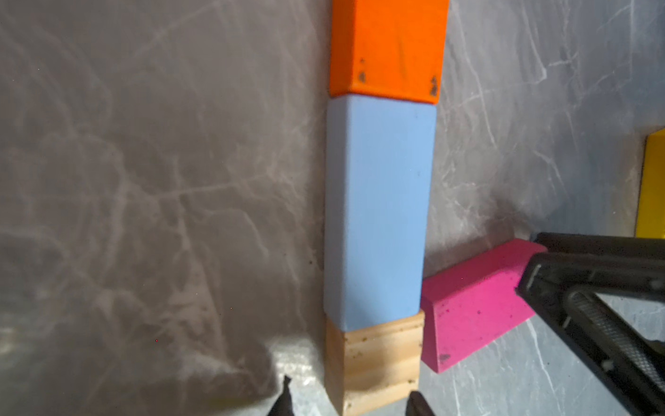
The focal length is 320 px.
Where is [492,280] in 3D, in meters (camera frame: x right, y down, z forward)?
(0.059, 0.025, 0.112)

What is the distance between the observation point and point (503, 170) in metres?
0.13

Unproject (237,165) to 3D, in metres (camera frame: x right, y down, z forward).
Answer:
(-0.024, -0.010, 0.085)

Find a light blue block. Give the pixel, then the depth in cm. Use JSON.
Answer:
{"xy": [381, 206], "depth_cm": 8.7}

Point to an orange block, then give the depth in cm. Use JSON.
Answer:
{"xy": [389, 25], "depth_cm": 8.0}

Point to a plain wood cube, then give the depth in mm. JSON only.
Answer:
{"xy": [375, 364], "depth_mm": 96}

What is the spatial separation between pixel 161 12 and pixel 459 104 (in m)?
0.09

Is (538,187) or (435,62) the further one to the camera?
(538,187)

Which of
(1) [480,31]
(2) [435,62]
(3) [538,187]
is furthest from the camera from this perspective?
(3) [538,187]

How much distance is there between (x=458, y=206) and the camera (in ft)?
0.39

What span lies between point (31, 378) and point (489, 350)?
16.1 centimetres

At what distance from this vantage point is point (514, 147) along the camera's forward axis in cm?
12.7

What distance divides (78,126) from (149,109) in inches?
0.54

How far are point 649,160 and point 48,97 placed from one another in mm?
258

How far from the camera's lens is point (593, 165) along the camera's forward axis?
15.3 cm

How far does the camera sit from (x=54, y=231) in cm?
7.2

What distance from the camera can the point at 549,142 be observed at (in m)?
0.14

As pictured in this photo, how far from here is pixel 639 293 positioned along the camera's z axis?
0.269 feet

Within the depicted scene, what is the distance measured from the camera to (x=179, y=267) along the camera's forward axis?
83 millimetres

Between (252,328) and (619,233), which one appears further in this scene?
(619,233)
